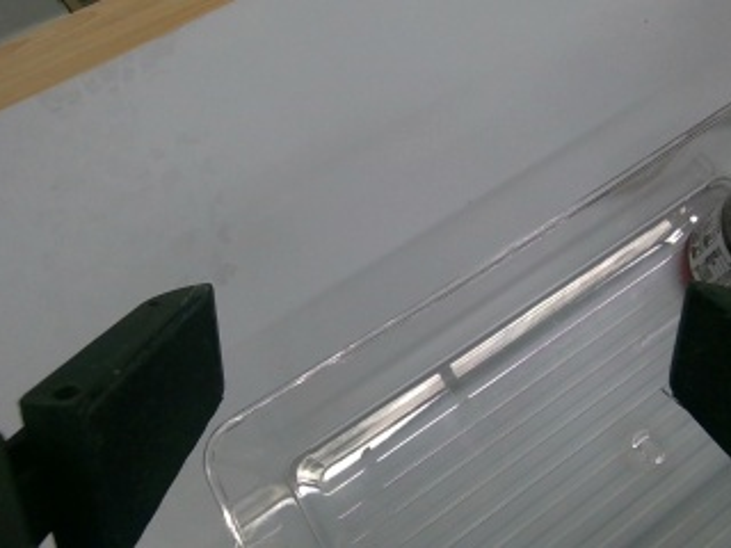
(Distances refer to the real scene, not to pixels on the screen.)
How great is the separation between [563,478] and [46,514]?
17.8cm

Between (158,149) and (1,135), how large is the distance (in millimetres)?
102

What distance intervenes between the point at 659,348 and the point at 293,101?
23.0 cm

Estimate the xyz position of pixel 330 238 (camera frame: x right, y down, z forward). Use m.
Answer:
(-0.017, -0.018, 0.248)

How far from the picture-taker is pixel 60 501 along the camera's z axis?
0.064 m

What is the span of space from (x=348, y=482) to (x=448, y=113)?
0.196 meters

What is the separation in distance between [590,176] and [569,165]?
0.012 meters

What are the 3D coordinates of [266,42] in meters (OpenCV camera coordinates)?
(-0.062, -0.146, 0.313)

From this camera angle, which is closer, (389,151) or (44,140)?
(389,151)

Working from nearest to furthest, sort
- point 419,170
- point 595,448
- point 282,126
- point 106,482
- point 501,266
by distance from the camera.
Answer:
1. point 106,482
2. point 595,448
3. point 501,266
4. point 419,170
5. point 282,126

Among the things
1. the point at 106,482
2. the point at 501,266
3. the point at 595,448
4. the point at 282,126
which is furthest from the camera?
the point at 282,126

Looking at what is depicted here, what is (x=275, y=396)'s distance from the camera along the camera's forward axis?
0.217 m

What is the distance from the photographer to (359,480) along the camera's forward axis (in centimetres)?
19.8

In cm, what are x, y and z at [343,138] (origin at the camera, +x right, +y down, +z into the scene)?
(-1.2, -7.5, 27.4)

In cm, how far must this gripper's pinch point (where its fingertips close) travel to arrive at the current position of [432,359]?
10.9

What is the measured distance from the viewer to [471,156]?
0.259 m

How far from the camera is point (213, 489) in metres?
0.203

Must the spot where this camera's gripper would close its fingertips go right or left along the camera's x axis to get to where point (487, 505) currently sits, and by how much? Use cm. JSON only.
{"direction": "right", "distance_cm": 3.1}

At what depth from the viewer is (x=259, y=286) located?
0.791 feet

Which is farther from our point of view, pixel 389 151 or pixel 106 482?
pixel 389 151

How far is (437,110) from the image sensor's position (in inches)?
10.82

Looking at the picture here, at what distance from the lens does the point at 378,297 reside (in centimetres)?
23.1

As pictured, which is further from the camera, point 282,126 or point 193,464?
point 282,126

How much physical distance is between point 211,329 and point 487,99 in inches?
9.21

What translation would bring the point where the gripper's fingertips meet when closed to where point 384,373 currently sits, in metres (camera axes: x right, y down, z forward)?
(-0.008, 0.037, 0.103)

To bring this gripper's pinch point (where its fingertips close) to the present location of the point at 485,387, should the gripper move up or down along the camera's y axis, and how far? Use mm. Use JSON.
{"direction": "down", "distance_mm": 42}

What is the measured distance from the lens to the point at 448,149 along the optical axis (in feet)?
0.862
